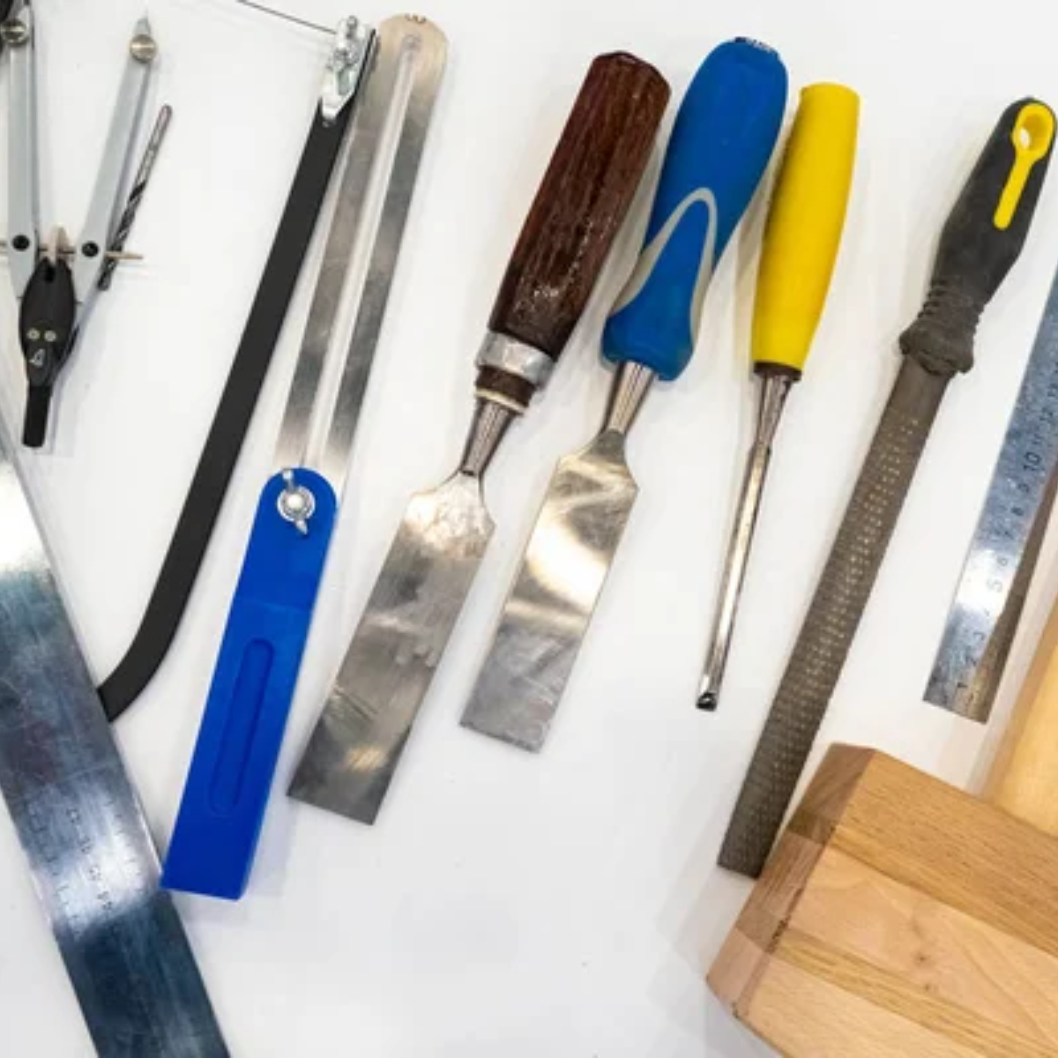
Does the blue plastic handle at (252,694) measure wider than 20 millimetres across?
yes
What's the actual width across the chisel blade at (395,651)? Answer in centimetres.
~3.7 centimetres
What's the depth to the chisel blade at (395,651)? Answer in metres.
~0.835 metres
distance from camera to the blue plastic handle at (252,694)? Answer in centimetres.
~82.4 centimetres
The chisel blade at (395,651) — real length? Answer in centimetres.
~15.6 centimetres
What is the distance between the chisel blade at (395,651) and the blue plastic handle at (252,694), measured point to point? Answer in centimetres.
~6.2 centimetres
